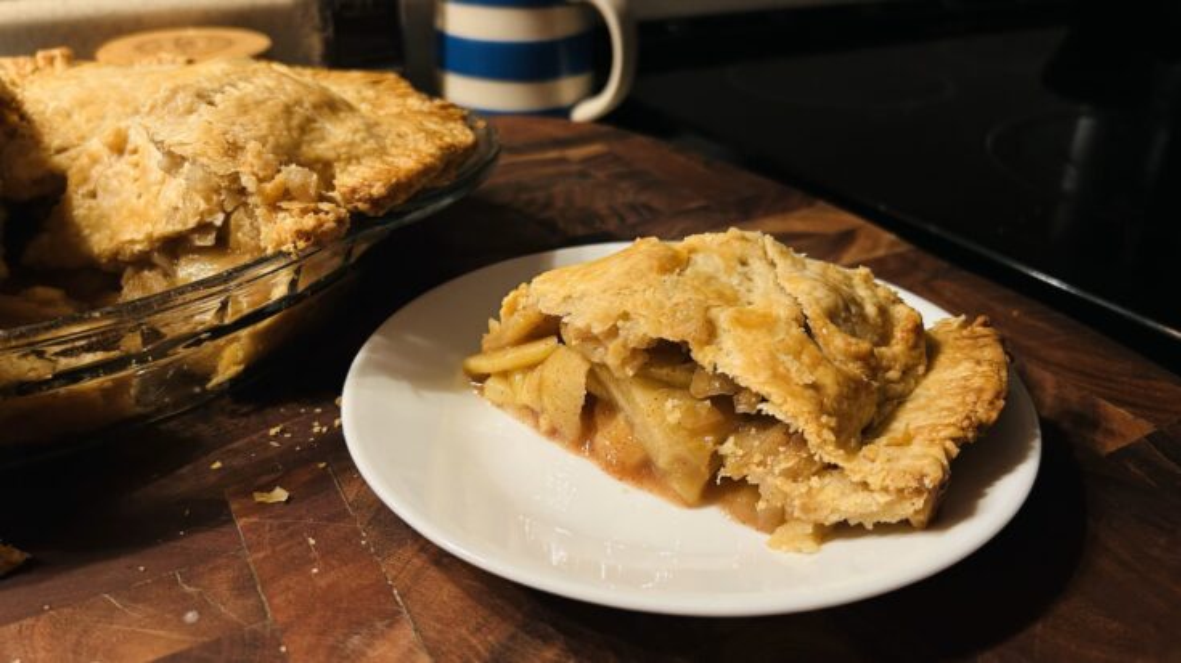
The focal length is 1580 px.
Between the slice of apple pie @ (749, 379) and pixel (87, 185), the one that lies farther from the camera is pixel (87, 185).
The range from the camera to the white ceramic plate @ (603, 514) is 41.8 centimetres.
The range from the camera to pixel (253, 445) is 45.0 centimetres.
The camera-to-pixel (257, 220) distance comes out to 45.5 centimetres.
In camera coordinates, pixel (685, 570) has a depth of 39.4 centimetres.
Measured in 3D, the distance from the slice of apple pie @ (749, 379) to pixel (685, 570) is 5.4 centimetres.
